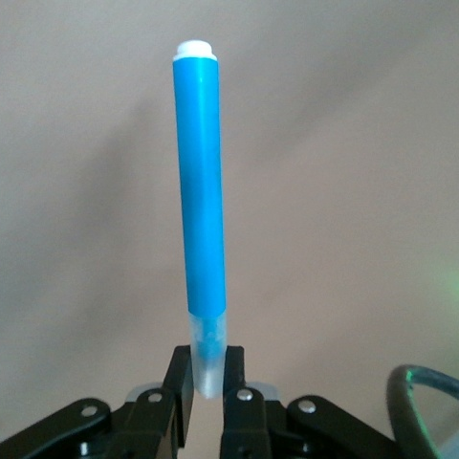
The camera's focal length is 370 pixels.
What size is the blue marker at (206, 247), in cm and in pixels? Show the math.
Real span: about 13.5 cm
Edge pixels: (194, 40), (215, 396)
Apparent span = sqrt((215 - 194)^2 + (396 - 40)^2) = 357 px
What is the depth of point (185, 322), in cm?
34.6
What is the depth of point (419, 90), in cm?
32.8
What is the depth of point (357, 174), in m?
0.343
